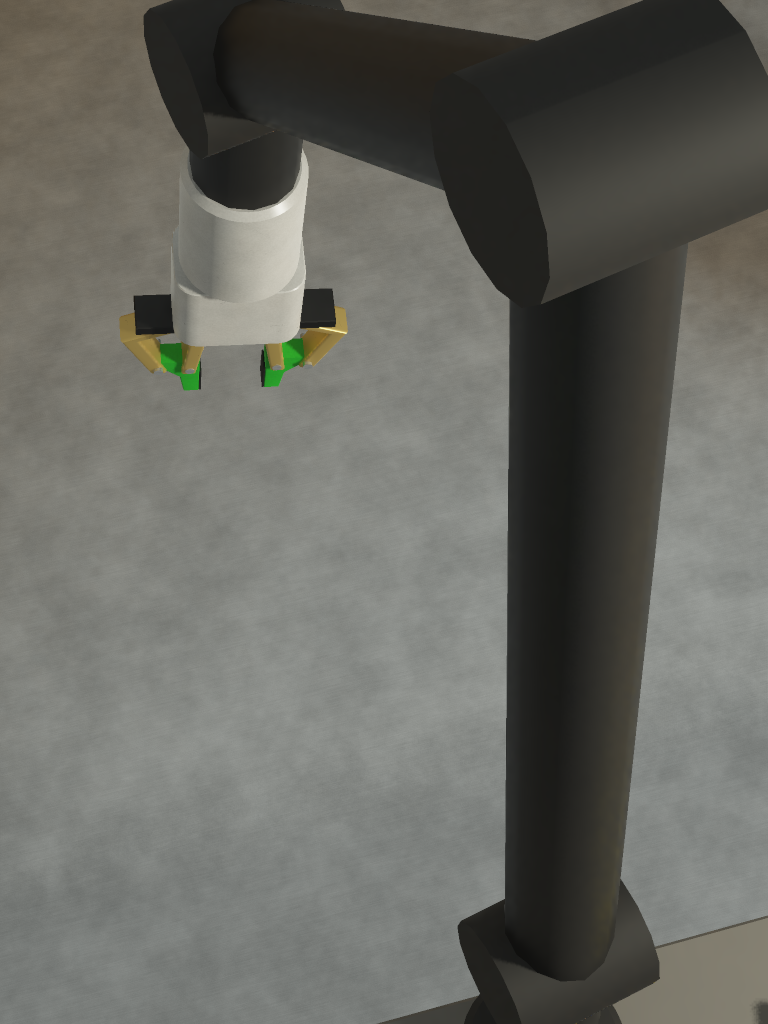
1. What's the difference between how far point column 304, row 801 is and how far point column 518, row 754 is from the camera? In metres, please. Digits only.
1.20
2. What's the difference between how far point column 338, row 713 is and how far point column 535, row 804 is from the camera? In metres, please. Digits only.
1.24
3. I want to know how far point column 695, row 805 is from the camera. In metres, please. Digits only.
1.91
